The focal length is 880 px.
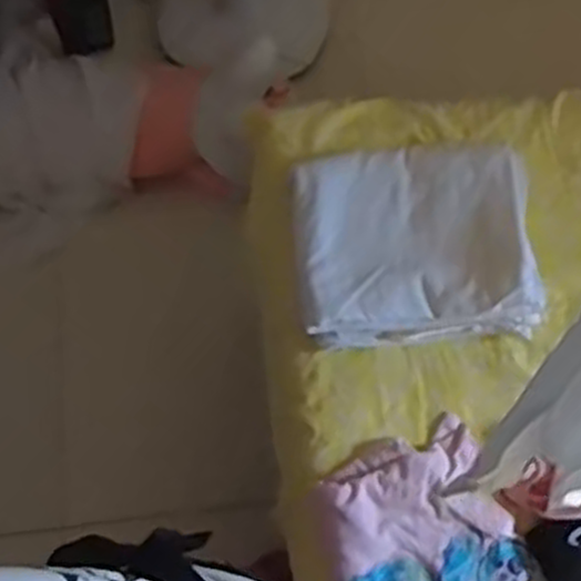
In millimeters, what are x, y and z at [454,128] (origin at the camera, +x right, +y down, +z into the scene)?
(206, -205, 1096)

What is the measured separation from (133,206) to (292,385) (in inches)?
27.91

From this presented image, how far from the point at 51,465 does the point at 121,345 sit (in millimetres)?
231

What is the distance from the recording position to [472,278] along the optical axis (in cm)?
96.9

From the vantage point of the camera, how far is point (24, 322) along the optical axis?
1.54 metres

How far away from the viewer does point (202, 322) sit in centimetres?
155.0

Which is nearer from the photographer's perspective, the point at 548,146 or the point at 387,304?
the point at 387,304

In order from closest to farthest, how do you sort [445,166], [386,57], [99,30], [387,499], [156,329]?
[387,499], [445,166], [156,329], [99,30], [386,57]

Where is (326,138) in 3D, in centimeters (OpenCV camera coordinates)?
(4.5, -18.9, 108.8)

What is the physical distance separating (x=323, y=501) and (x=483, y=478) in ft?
1.00

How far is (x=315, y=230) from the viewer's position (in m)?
0.98

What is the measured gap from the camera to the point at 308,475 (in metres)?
0.94

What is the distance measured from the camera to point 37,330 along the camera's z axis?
5.062 ft

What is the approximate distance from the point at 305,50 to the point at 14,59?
0.54 m

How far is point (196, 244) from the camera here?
5.109ft

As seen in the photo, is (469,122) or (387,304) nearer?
(387,304)

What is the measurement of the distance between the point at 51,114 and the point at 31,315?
35.1cm

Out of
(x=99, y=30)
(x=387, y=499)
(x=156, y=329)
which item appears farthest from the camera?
(x=99, y=30)

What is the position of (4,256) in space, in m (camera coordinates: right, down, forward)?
(-0.495, -0.059, 1.554)

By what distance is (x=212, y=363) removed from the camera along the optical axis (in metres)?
1.54

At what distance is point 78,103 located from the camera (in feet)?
5.13

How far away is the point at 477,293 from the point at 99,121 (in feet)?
2.82

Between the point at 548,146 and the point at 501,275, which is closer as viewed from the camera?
the point at 501,275
